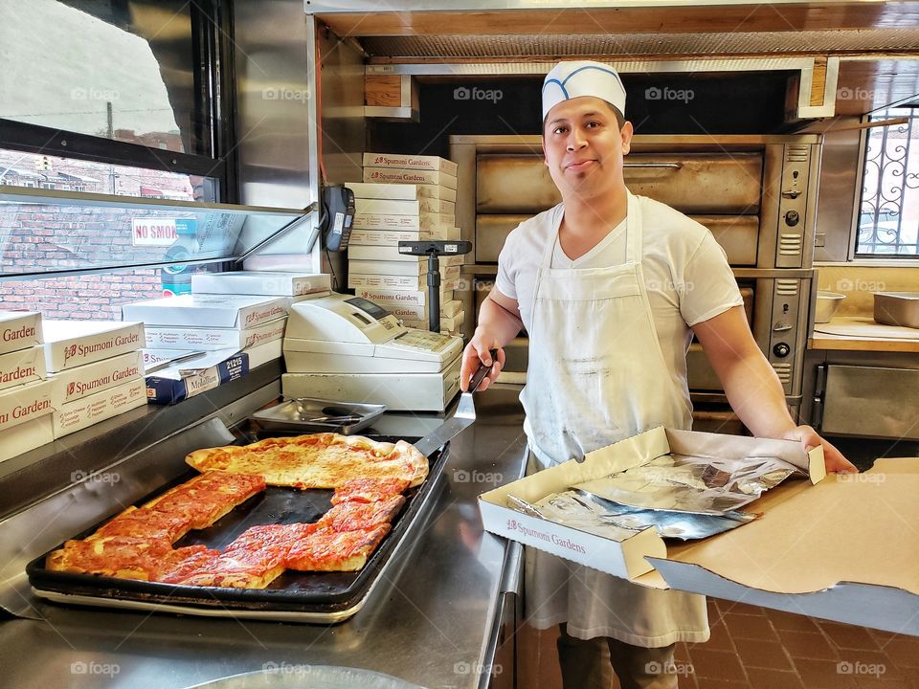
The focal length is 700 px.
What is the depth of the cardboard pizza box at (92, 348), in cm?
151.7
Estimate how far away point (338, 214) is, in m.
2.641
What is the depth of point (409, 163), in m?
2.949
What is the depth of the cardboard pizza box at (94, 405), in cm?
152.7
